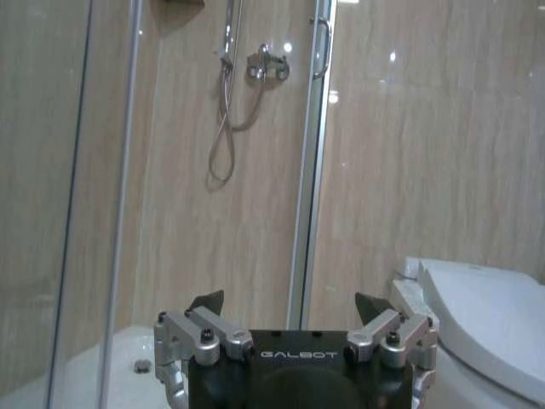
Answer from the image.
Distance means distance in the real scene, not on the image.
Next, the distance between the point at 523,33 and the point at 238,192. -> 144.3 centimetres
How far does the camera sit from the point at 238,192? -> 138.3 centimetres
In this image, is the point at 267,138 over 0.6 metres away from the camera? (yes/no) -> yes
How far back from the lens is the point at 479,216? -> 128.0 centimetres
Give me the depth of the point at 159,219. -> 140.6 centimetres
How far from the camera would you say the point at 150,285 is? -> 139.8 centimetres
